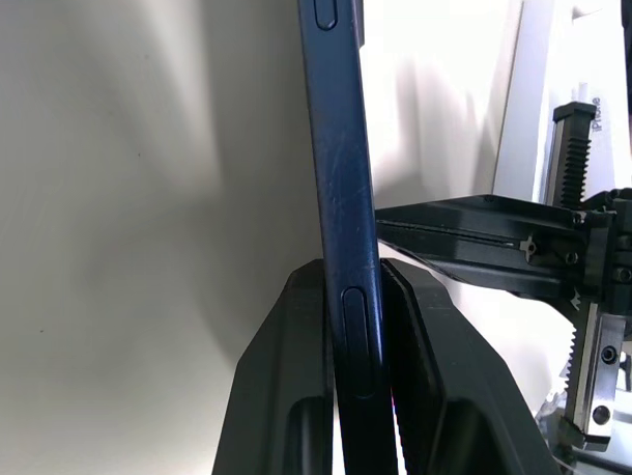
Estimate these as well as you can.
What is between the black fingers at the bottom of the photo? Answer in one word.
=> Phone
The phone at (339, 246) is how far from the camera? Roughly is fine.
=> 7 cm
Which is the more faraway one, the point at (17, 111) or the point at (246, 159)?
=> the point at (246, 159)
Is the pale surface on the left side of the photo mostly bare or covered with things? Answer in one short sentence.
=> The pale surface on the left is mostly bare.
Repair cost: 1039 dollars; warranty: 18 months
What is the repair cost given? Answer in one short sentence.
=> The repair cost is 1039 dollars.
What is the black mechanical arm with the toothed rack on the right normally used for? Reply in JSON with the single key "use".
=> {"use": "gripping objects"}
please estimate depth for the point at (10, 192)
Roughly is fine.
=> 7 cm
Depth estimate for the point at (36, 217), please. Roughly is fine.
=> 8 cm
